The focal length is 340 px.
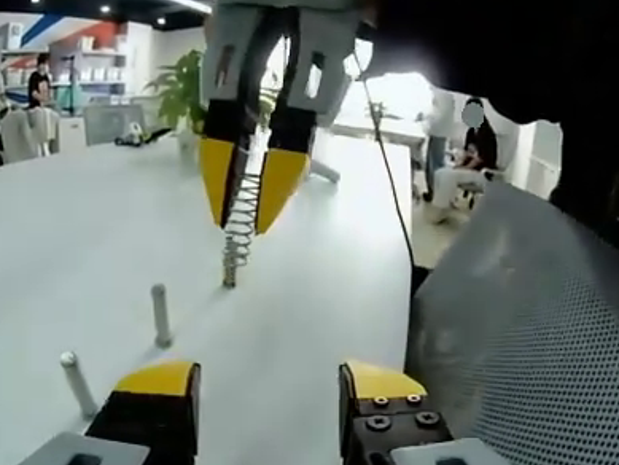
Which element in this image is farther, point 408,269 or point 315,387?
point 408,269

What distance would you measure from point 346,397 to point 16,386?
25.7 centimetres

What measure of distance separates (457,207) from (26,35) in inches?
241.38

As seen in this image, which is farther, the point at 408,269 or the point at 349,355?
the point at 408,269

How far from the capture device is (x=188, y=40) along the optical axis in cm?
523.3

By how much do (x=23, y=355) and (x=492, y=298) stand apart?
0.40 meters

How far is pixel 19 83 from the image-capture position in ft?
9.55

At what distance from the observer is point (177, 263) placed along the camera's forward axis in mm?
396

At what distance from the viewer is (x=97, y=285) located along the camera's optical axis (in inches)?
12.59

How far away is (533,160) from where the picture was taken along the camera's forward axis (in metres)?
3.16

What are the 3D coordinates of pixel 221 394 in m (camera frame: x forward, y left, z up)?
(0.226, 0.062, -0.122)

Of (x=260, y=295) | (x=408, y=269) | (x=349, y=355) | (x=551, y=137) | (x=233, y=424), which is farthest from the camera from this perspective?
(x=551, y=137)

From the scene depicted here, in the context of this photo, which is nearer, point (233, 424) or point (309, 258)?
point (233, 424)

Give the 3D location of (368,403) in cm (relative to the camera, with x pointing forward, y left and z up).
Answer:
(8.5, -1.7, -4.8)

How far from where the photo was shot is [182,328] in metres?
0.29

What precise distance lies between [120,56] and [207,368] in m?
6.18

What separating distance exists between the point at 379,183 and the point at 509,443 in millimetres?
828

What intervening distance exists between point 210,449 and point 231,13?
0.27 meters

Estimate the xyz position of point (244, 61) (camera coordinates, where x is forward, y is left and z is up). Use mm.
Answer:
(161, 34, 91)

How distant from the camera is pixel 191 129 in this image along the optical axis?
0.84 m

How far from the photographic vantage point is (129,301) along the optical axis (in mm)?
307

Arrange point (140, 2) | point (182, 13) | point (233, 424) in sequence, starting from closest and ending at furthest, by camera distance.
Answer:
point (233, 424) → point (140, 2) → point (182, 13)

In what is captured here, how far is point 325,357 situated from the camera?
0.919 ft
